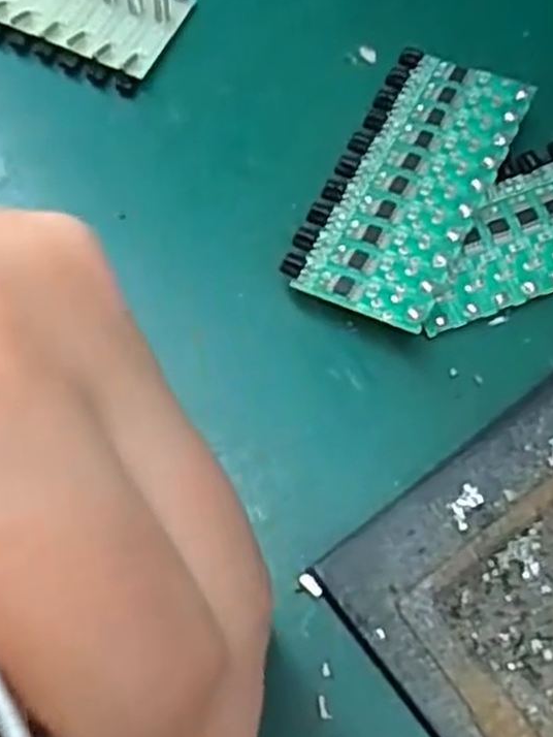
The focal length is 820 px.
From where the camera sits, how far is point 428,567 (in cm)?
16.9

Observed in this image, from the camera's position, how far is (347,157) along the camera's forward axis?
20.9 centimetres

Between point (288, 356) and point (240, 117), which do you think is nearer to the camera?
point (288, 356)

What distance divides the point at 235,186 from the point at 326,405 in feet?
0.209

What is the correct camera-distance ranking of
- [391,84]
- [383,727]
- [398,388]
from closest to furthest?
[383,727]
[398,388]
[391,84]

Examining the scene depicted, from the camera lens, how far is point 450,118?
21.2 cm

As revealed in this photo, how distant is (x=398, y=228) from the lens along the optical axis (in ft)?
0.650

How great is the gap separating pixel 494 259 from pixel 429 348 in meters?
0.028

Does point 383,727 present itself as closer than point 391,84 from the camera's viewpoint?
Yes

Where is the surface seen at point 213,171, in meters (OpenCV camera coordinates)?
(-0.017, -0.051, 0.216)

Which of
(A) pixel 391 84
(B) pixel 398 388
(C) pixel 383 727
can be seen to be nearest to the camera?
(C) pixel 383 727

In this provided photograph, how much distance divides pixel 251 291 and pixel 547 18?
0.124m

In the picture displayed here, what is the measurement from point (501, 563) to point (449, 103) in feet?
0.384

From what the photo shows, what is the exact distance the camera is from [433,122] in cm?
21.2

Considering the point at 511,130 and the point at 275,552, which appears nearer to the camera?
the point at 275,552

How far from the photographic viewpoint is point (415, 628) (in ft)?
0.540

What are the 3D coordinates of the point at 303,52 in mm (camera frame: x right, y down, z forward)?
(8, -89, 233)

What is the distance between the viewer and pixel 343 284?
0.629 ft

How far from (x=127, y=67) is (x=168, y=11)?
21 mm

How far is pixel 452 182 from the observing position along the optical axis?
0.203 meters

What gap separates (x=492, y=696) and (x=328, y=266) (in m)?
0.099

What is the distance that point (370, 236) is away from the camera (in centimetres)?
19.7

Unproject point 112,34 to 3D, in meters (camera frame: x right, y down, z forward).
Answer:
(-0.044, -0.090, 0.223)
